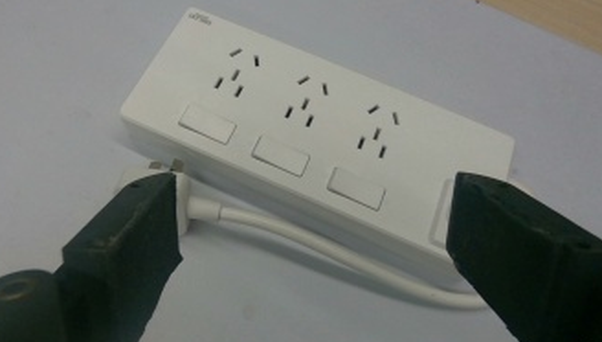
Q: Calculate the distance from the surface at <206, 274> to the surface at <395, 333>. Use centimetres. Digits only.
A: 10.6
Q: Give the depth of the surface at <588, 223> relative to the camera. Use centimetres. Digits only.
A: 25.4
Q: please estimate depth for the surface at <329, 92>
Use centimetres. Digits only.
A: 23.5
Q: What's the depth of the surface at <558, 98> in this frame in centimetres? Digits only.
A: 28.6
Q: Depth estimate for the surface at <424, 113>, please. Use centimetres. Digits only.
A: 23.7
